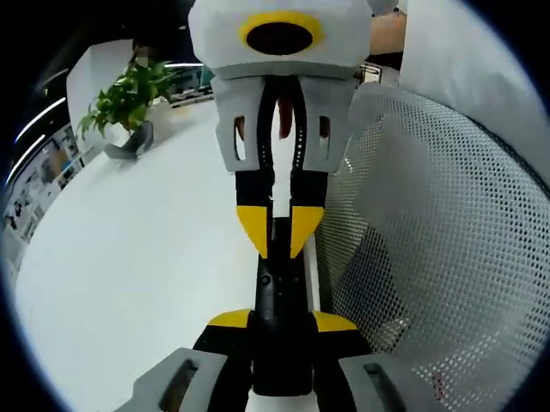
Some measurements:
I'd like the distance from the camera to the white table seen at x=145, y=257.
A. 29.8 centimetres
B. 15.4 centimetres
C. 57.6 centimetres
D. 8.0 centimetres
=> B
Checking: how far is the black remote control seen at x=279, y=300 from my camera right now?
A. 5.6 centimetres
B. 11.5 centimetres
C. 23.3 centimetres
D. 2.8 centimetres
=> B
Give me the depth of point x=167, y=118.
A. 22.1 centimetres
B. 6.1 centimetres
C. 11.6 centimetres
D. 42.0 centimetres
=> D
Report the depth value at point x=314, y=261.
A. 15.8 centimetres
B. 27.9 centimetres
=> A
